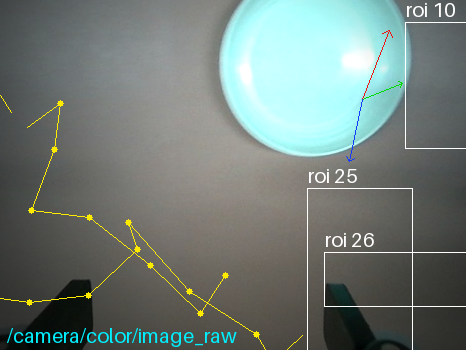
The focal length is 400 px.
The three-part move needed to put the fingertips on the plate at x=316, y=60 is 10.2 centimeters to the right, 14.3 centimeters up and 28.7 centimeters forward.
